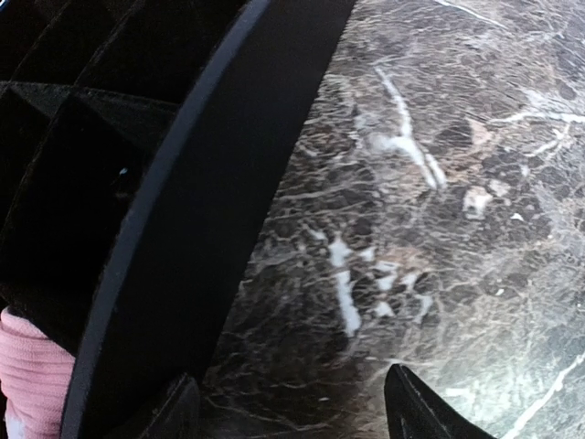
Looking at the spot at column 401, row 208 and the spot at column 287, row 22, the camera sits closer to the spot at column 287, row 22.
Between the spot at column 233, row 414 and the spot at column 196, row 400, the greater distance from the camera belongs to the spot at column 233, row 414.
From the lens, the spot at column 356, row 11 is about 158 mm away.
